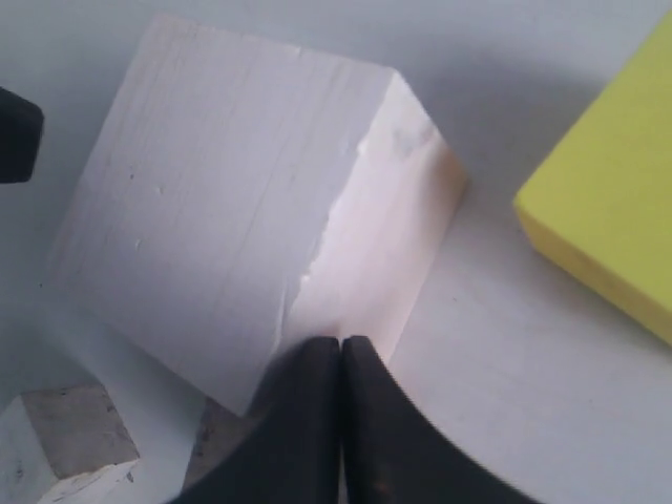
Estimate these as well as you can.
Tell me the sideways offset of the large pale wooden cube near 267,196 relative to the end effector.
Best guess: 1.6 centimeters left.
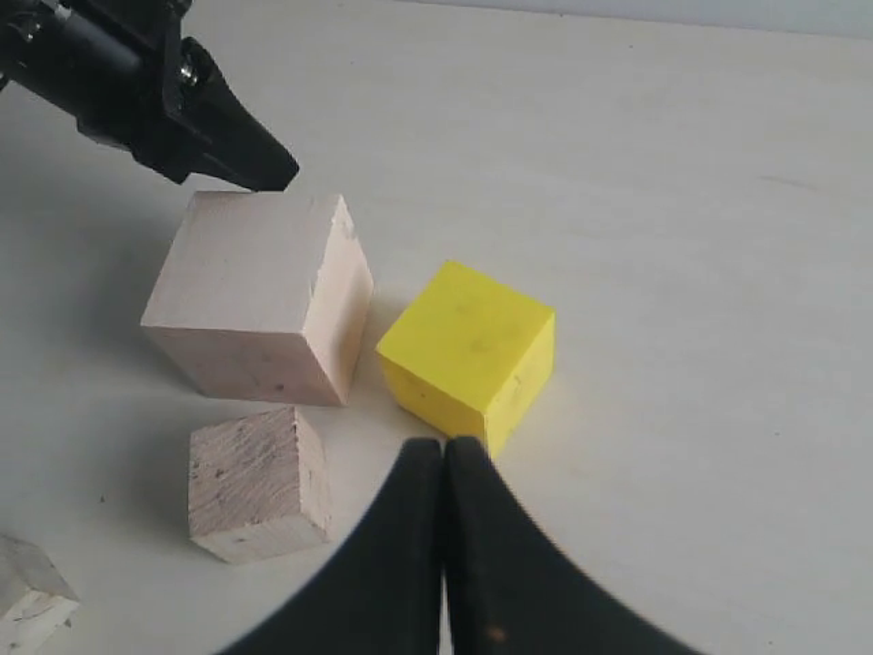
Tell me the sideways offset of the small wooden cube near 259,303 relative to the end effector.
Best guess: 7.7 centimeters left.
